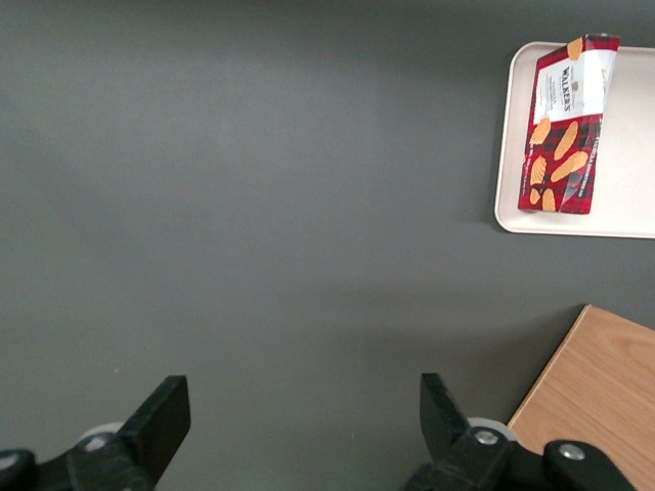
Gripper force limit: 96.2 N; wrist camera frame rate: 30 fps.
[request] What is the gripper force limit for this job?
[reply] The gripper force limit is 96.2 N.
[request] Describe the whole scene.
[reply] Most of the view is a plain dark grey surface. A pale tray holding a red patterned packet sits at the upper right, and a flat piece with a wood finish shows at the lower right. Black gripper parts reach in from the bottom.
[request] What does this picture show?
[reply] It shows a grey surface with a packaged snack on a pale tray, part of a wooden object, and two black gripper fingers at the bottom edge.
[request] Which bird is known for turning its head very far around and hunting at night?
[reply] An owl
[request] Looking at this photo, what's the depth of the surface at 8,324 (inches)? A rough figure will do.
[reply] 24 in
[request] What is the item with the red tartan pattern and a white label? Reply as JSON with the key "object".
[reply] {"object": "Walkers biscuit packet"}
